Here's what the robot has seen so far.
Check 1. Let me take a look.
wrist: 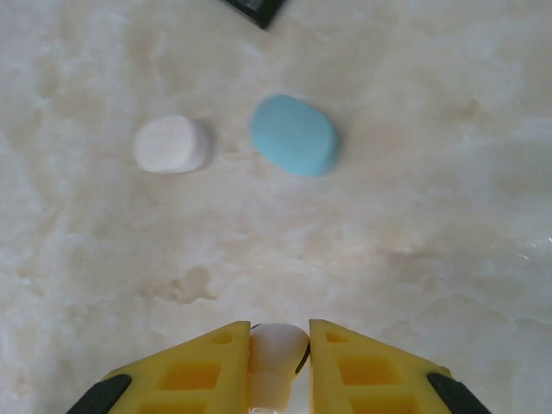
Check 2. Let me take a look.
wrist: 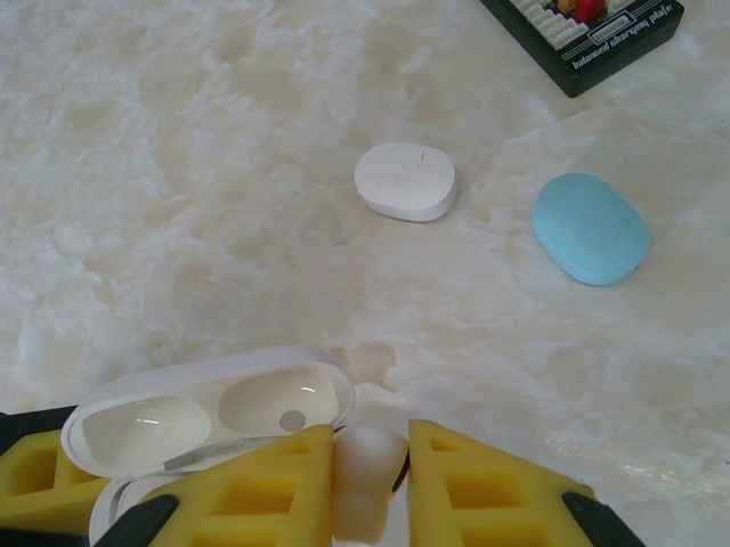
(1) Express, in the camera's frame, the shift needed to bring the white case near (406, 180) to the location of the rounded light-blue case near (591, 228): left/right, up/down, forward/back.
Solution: right: 3.4 inches / down: 1.2 inches / back: 1.4 inches
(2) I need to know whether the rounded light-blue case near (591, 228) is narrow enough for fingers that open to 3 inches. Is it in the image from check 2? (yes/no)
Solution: yes
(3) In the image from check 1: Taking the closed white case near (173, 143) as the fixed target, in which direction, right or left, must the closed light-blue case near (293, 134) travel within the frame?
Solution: left
